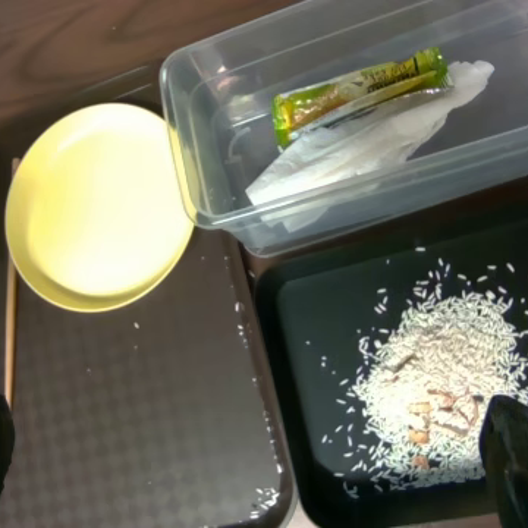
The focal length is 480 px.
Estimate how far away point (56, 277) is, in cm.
43.0
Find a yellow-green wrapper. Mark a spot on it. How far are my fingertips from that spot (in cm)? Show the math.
Where the fingertips would meet: pixel (239, 436), depth ≈ 9.5 cm
Yellow-green wrapper: pixel (301, 104), depth ≈ 37.6 cm
Ahead = object depth - fingertip depth = 37.6 - 9.5 = 28.1 cm
Right of the fingertips ≈ 4.8 cm
Down from the fingertips ≈ -15.9 cm
Total distance = sqrt(ahead^2 + right^2 + down^2) = sqrt(28.1^2 + 4.8^2 + (-15.9)^2) = 32.6 cm
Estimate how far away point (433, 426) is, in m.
0.336
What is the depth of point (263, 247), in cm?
37.7
